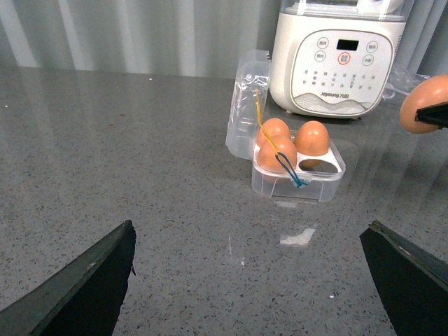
Relative to where the gripper currently aims, the brown egg located at (430, 92) lies 7.6 in to the right and 0.0 in up.
In the pointing direction, the distance still to close between the jaws and the white kitchen appliance located at (334, 47) is 15.5 in.
To line up with the white kitchen appliance located at (334, 47), the gripper must shift right.
In the wrist camera frame, the gripper points at the white kitchen appliance located at (334, 47) by going up.
Relative to the camera, the brown egg located at (430, 92) sits at a depth of 10.7 in.
